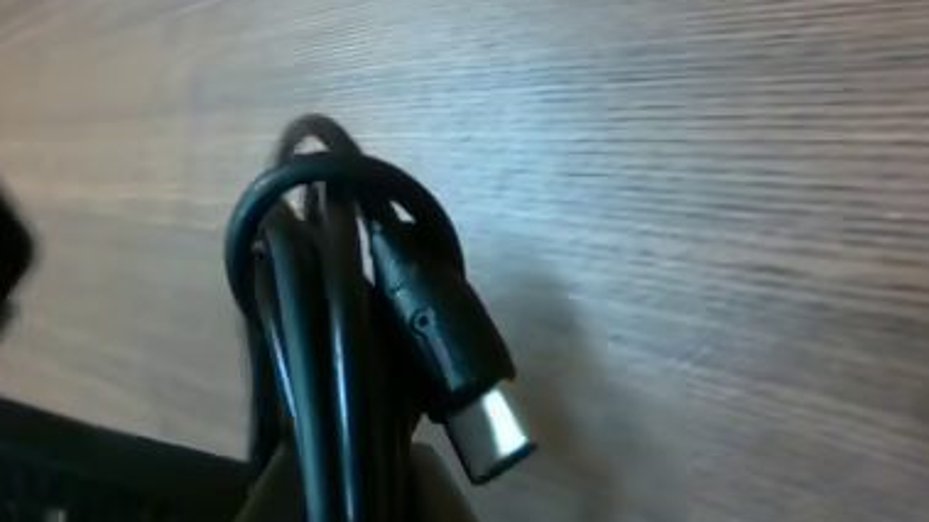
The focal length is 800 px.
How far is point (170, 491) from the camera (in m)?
0.140
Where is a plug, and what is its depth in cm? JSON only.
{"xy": [457, 351], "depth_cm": 9.3}
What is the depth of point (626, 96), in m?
0.211
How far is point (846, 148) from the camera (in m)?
0.171
